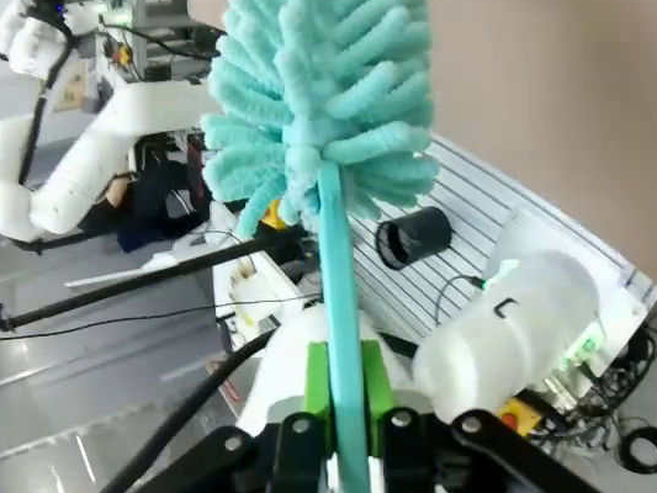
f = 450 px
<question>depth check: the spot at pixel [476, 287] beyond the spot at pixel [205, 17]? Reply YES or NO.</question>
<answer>NO</answer>
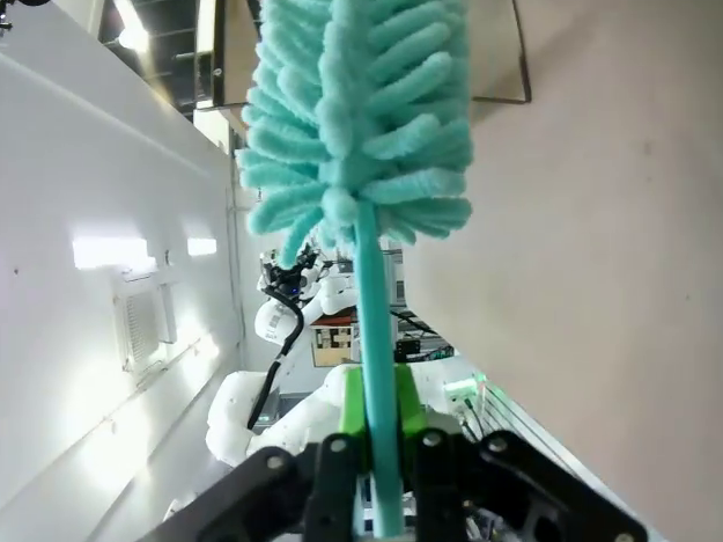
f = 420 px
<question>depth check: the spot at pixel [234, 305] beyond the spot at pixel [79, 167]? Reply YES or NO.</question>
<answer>YES</answer>
